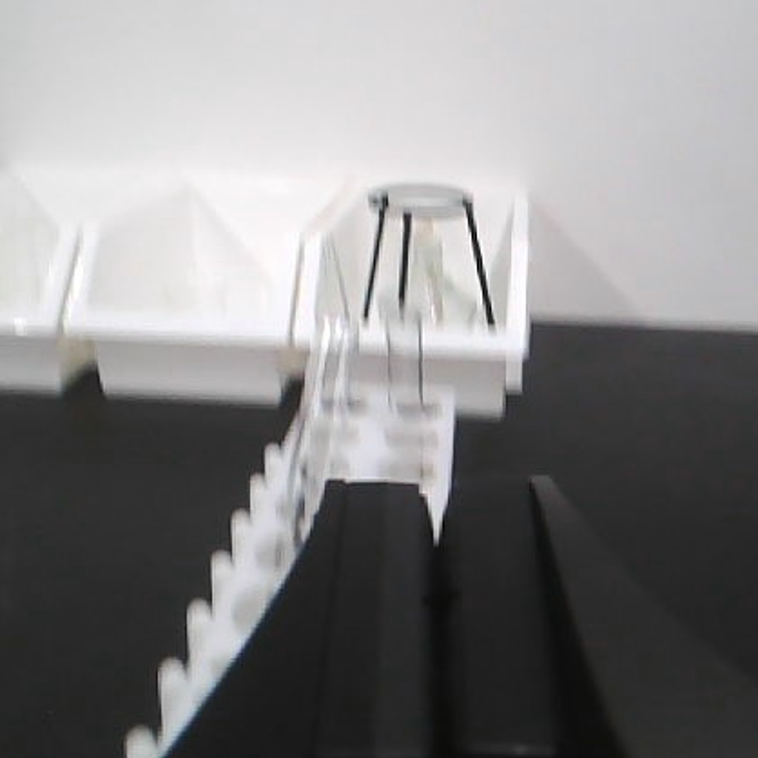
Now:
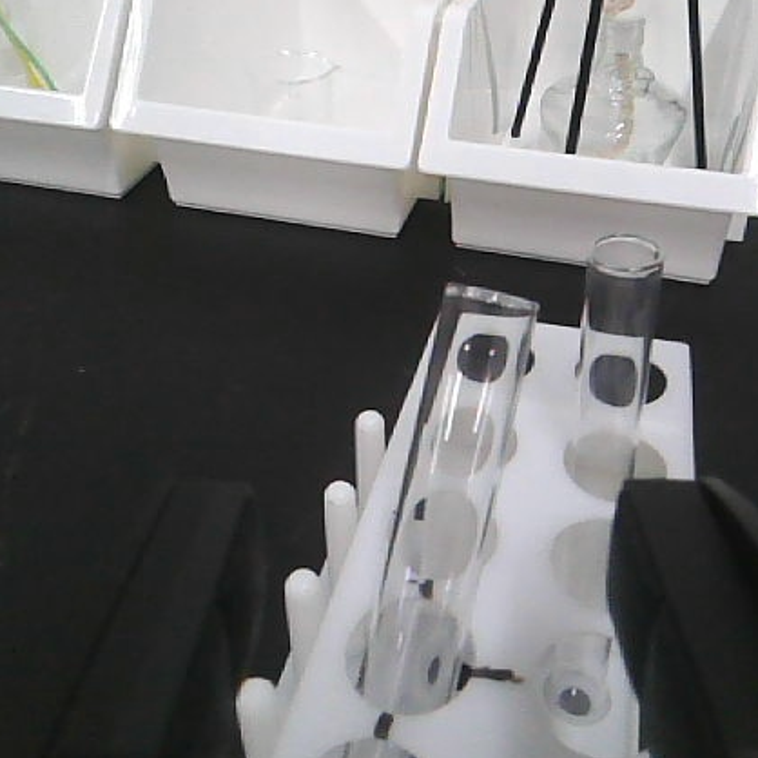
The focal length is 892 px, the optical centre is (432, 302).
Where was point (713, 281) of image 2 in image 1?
[502, 421]
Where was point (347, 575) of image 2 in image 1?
[268, 489]
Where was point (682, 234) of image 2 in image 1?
[474, 381]
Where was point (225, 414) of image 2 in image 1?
[160, 509]
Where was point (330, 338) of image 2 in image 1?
[233, 461]
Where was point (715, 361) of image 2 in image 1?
[502, 457]
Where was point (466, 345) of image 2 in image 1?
moved
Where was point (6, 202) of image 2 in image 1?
out of view
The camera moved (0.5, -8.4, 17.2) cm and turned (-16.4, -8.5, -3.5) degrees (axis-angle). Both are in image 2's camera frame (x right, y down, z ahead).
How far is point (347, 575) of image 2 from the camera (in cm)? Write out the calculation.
Match in image 1: (268, 489)
Lens distortion: small
Without the rotation = (268, 489) rotated by (16.4, 8.5, 3.5) degrees = (402, 224)
Disparity in y = 224 - 575 = -351 px
Pixels from centre = 224 - 302 = -78 px
Depth = (focal length × move down - pixels from centre × move ahead) / disparity = (892 × (-8.4) - (-78) × 17.2) / (-351) = (-7492.8 - (-1341.6)) / (-351) = -6151.2 / (-351) = 17.5 cm
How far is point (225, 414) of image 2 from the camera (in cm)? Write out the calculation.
Match in image 1: (160, 509)
Lens distortion: small
Without the rotation = (160, 509) rotated by (16.4, 8.5, 3.5) degrees = (301, 235)
Disparity in y = 235 - 414 = -179 px
Pixels from centre = 235 - 302 = -67 px
Depth = (focal length × move down - pixels from centre × move ahead) / disparity = (892 × (-8.4) - (-67) × 17.2) / (-179) = (-7492.8 - (-1152.4)) / (-179) = -6340.4 / (-179) = 35.4 cm
